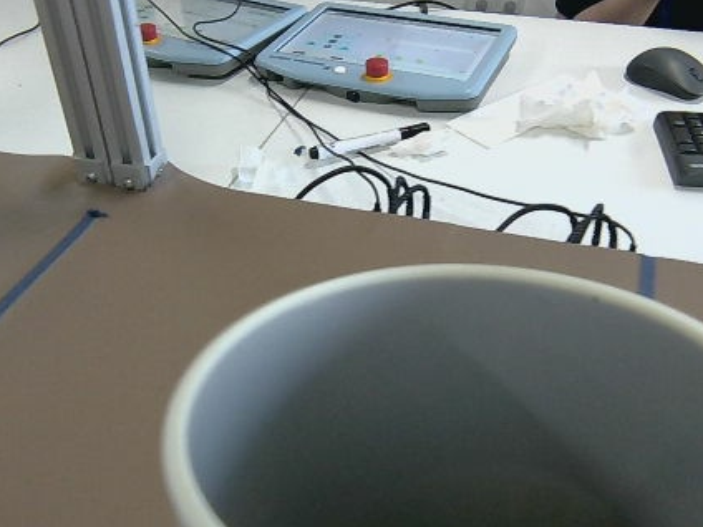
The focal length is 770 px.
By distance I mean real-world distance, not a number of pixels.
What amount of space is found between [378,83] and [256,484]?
80.5 centimetres

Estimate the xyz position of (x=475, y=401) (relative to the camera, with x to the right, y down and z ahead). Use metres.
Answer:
(0.024, 0.027, 0.153)

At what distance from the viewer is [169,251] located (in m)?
0.547

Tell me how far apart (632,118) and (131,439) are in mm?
687

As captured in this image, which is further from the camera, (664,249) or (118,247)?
(664,249)

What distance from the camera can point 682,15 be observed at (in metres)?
1.207

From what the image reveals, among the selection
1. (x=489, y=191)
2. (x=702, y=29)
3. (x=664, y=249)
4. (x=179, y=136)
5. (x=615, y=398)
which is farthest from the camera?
(x=702, y=29)

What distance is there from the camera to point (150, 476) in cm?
40.0

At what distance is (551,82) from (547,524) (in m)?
0.844

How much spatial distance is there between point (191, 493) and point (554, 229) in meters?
0.619

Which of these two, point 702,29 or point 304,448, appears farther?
point 702,29

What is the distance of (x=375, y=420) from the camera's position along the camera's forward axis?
15.4cm

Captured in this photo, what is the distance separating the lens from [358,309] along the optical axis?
0.143 m

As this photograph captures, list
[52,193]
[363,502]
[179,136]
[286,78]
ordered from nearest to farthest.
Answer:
[363,502]
[52,193]
[179,136]
[286,78]

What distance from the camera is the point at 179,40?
3.321ft

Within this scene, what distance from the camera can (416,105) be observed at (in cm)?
89.6

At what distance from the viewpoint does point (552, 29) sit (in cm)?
109.1

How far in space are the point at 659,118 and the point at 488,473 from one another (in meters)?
0.792

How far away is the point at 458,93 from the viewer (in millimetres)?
880

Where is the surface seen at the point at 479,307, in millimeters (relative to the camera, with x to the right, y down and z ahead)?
(24, 8, 144)

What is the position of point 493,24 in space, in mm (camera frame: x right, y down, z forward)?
(193, -326, 1027)

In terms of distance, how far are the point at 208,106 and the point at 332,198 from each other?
251 mm

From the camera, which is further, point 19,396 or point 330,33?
point 330,33
